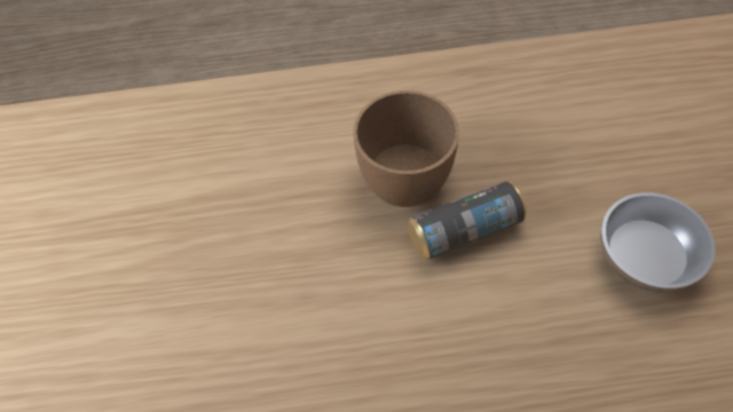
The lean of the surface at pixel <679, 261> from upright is 89 degrees.
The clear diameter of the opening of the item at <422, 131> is 11.5 centimetres.
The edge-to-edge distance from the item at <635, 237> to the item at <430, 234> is 8.5 centimetres.
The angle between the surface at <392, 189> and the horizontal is 85 degrees.
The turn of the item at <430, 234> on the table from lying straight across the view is 23 degrees.
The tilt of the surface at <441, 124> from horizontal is 87 degrees.
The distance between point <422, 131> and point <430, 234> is 16.2 centimetres.
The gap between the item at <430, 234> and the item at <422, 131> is 2.0 centimetres.
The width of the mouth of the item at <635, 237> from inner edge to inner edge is 11.4 centimetres.
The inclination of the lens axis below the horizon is 58 degrees.
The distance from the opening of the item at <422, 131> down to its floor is 8.8 centimetres.
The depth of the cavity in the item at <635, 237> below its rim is 3.4 centimetres.
